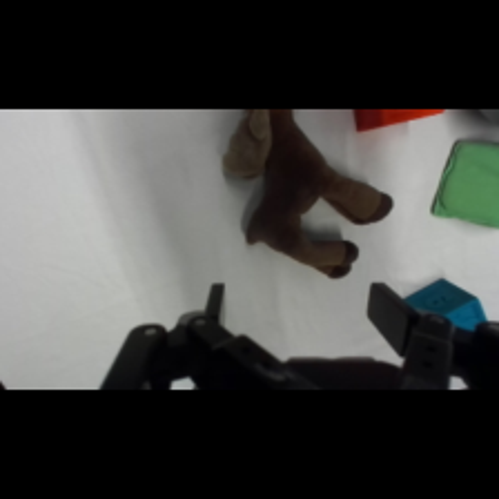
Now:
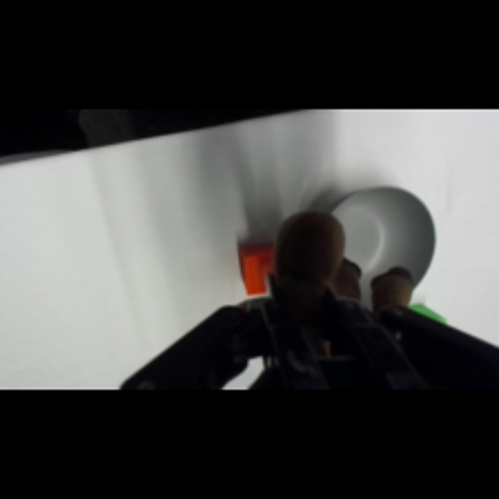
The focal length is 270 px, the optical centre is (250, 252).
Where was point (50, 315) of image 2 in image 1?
[101, 200]
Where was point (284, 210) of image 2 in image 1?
out of view
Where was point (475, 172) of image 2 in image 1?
out of view
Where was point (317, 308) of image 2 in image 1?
moved
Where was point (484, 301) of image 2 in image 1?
out of view
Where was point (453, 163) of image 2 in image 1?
out of view
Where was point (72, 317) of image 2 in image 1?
[129, 202]
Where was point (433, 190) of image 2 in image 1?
out of view
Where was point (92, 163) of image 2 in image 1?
out of view
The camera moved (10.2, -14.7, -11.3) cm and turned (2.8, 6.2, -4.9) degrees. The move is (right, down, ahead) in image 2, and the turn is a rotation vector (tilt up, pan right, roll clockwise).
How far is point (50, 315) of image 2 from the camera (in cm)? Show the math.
Match in image 1: (101, 200)
Lens distortion: small
Without the rotation = (101, 200) rotated by (-2.8, -6.2, 4.9) degrees = (67, 196)
Disparity in y = 196 - 315 = -119 px
Pixels from centre = 196 - 252 = -56 px
Depth = (focal length * move down - pixels from centre * move ahead) / disparity = (270 * (-14.7) - (-56) * (-11.3)) / (-119) = (-3969 - 632.8) / (-119) = -4601.8 / (-119) = 38.7 cm
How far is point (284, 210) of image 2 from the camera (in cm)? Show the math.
Match in image 1: out of view, so can't triangulate
Depth by eye: about 39.2 cm
